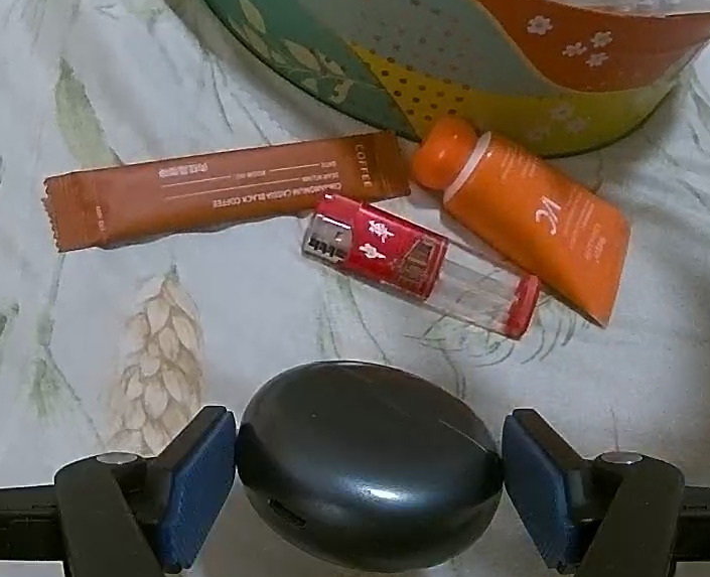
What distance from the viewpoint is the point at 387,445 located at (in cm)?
14.2

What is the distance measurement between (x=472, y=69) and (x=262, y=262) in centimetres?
9.9

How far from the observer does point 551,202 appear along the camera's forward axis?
0.883 feet

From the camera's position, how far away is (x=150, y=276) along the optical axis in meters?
0.23

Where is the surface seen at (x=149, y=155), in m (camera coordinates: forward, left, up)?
(0.245, 0.070, 0.044)

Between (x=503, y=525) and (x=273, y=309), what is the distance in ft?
0.32

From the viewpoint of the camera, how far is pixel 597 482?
0.10 m

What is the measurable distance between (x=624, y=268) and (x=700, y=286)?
0.121 ft

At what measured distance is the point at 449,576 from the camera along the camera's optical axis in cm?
21.0

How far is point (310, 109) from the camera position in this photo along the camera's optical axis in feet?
0.90

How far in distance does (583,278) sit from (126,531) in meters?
0.22

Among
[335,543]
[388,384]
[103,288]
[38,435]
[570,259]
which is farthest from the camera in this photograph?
[570,259]

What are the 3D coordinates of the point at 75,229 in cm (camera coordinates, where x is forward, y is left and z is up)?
(22.1, 8.7, 1.8)

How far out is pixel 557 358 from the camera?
0.837 ft

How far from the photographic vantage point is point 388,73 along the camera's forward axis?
26.2 cm

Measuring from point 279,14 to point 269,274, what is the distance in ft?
0.33

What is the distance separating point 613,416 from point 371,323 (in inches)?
3.58

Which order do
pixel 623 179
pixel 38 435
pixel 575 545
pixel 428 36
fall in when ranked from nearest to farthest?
pixel 575 545
pixel 38 435
pixel 428 36
pixel 623 179

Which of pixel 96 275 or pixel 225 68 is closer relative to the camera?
pixel 96 275

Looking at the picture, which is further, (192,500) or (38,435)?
(38,435)

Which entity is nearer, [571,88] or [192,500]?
[192,500]

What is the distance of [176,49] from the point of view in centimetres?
26.4

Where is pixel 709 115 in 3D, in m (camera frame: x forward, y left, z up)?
(0.340, -0.178, 0.085)
